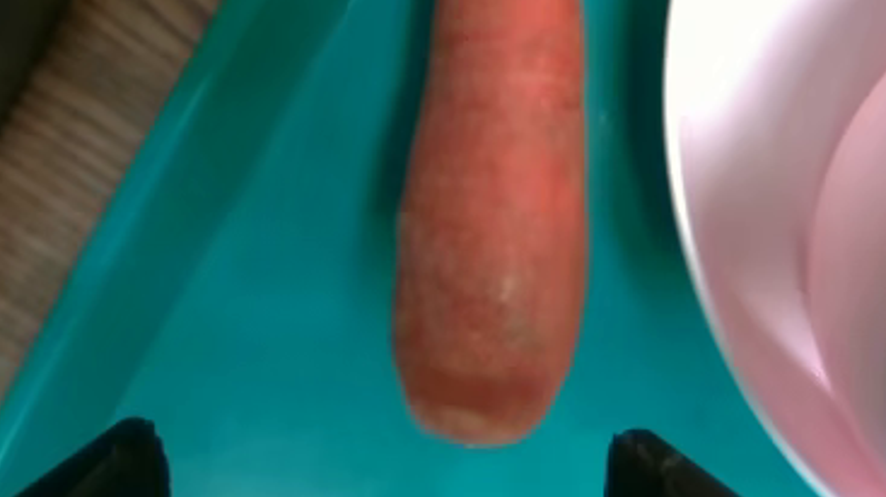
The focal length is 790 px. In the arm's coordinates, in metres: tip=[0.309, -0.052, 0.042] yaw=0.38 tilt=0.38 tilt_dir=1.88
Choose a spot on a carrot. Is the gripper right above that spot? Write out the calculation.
Carrot: at (491, 223)
Going straight down, the gripper lands at: (376, 351)
Error right in the image ≈ 0.016 m
Error up in the image ≈ 0.027 m
Image right, in the arm's axes = (cos(yaw), sin(yaw)) = (cos(0.38), sin(0.38)) = (0.929, 0.371)
Image up, in the arm's axes = (-sin(yaw), cos(yaw)) = (-0.371, 0.929)
Move = error right × image right + error up × image up = 0.016 × (0.929, 0.371) + 0.027 × (-0.371, 0.929) = (0.005, 0.031) m
Goal = tip + move = (0.309, -0.052) + (0.005, 0.031) = (0.314, -0.021) m
Distance to move = √(0.005² + 0.031²) = 0.031 m
Lined up (within 0.02 m)? 0.031 ≥ 0.02, so no
